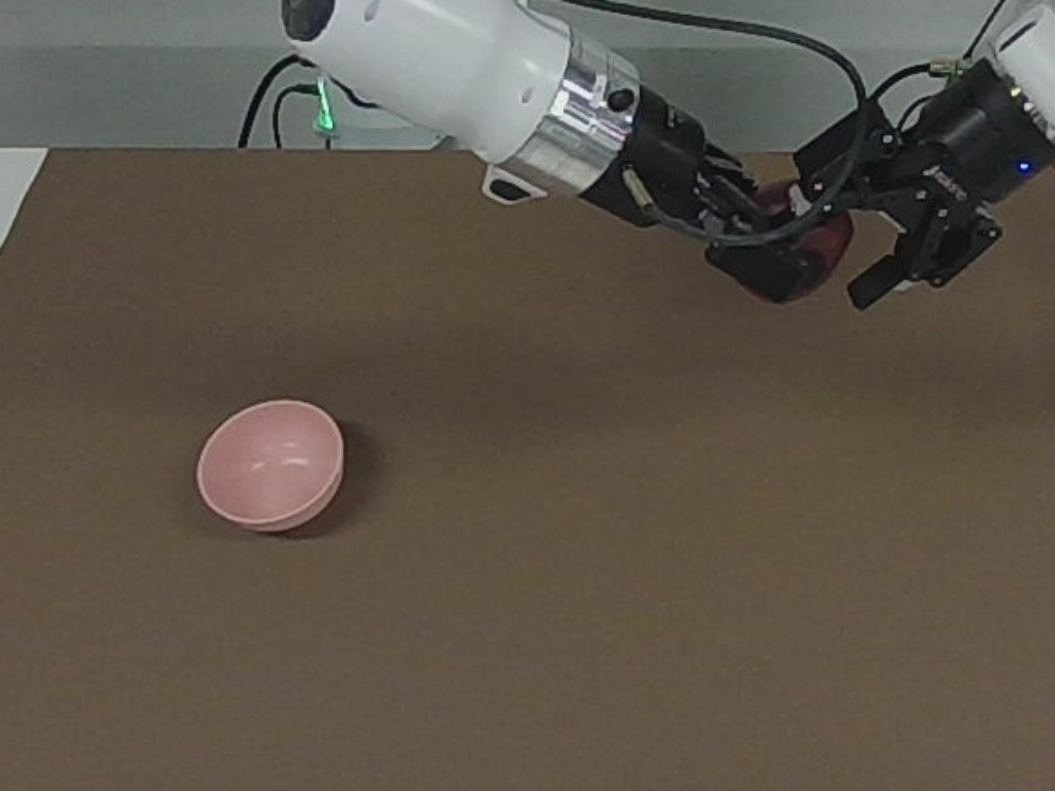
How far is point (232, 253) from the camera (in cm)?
114.3
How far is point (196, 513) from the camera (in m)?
0.96
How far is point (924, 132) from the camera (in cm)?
63.8
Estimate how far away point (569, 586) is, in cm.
93.3
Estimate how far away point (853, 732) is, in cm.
86.3
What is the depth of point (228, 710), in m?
0.86
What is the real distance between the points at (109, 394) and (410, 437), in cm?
29.3
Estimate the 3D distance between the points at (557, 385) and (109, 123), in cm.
143.5
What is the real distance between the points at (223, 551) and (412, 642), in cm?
18.9
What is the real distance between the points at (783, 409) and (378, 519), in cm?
37.9
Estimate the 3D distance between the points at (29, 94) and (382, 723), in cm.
162.4
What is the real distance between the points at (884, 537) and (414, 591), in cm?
40.3
